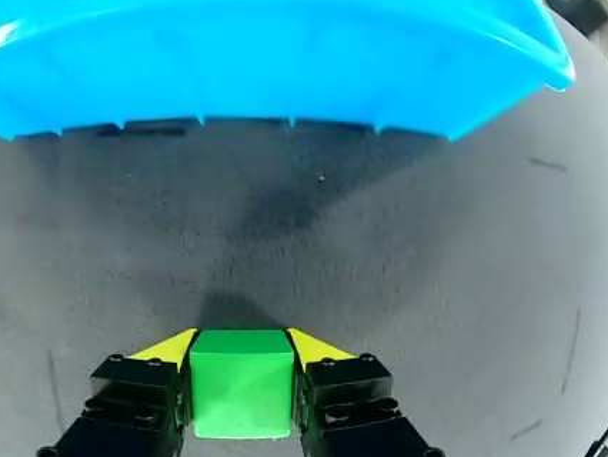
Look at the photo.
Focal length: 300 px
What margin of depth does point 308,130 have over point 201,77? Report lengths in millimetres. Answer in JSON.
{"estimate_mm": 37}
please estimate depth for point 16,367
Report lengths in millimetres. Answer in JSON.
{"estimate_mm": 88}
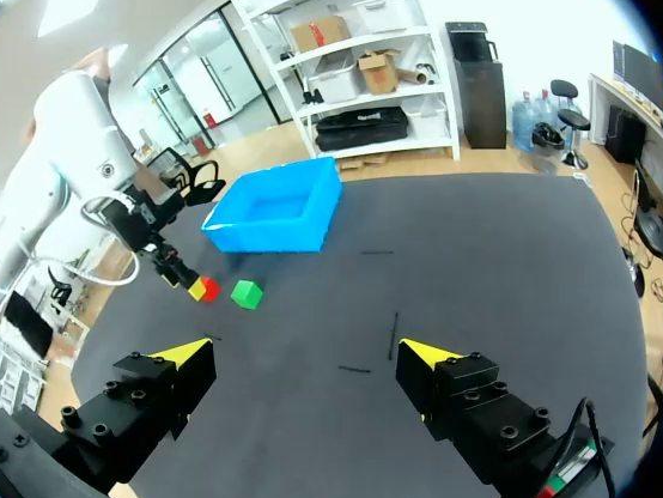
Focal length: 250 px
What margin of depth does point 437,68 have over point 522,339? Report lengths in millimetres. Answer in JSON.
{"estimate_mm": 1127}
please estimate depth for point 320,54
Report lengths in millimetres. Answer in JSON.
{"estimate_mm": 1241}
